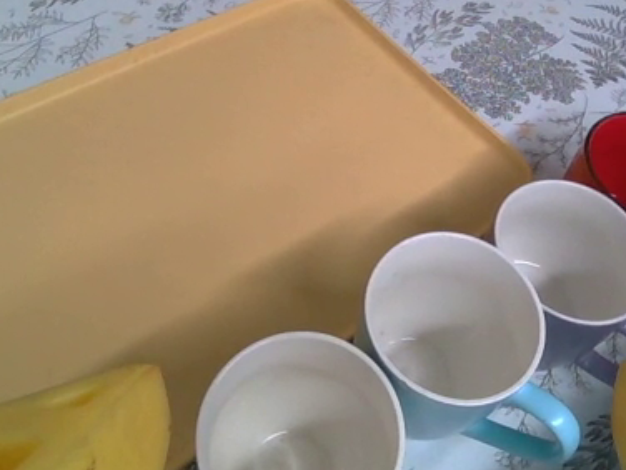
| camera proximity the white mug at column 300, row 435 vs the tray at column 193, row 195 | The white mug. |
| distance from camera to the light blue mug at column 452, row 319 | 34.4 cm. |
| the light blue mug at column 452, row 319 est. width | 7.5 cm. |
